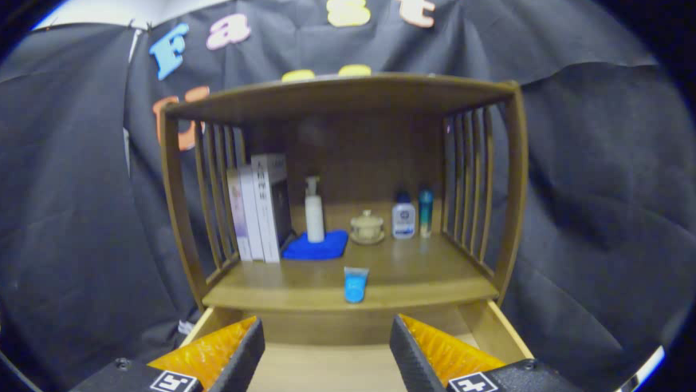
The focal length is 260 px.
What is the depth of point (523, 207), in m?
0.306
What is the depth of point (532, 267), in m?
0.756
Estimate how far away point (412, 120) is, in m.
0.591
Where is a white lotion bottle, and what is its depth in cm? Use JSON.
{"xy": [314, 205], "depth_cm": 64.5}
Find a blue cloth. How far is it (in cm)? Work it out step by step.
Position in the image: (304, 251)
Edge pixels: (285, 249), (346, 243)
Apparent size = √((346 − 285)² + (249 − 243)²) = 61 px
Actual size ≈ 15.0 cm
Distance from the camera = focal length × actual size / apparent size = 260 × 15.0 / 61 = 63.9 cm
